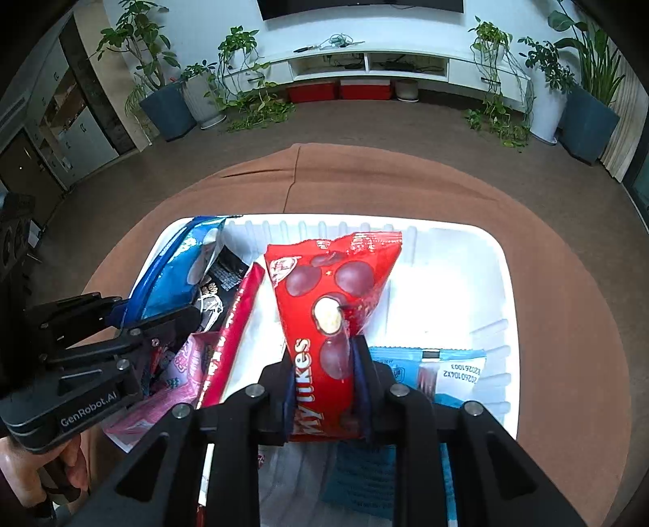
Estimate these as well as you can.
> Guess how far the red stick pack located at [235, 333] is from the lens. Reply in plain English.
It's 12.5 cm away.
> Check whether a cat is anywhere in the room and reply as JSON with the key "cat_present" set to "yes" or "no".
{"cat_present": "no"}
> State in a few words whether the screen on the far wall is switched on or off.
Switched off
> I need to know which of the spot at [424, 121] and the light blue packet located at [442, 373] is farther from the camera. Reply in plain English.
The spot at [424, 121] is the more distant one.
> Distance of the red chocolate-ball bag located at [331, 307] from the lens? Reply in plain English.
About 9.8 cm.
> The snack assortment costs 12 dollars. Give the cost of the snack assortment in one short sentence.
The snack assortment costs 12 dollars.
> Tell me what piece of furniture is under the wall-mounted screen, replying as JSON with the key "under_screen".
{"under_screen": "a long white cabinet"}
